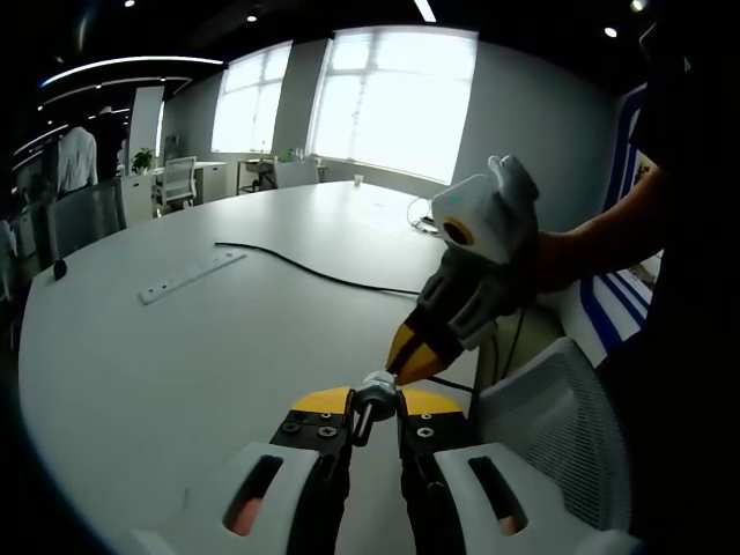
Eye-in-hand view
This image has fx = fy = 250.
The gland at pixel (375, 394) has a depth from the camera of 114 millimeters.
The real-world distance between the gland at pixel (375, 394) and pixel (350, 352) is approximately 254 millimeters.
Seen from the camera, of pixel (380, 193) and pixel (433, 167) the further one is pixel (433, 167).
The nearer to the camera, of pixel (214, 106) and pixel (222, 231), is pixel (222, 231).
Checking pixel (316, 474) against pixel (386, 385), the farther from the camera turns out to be pixel (386, 385).
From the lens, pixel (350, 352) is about 360 millimeters away.
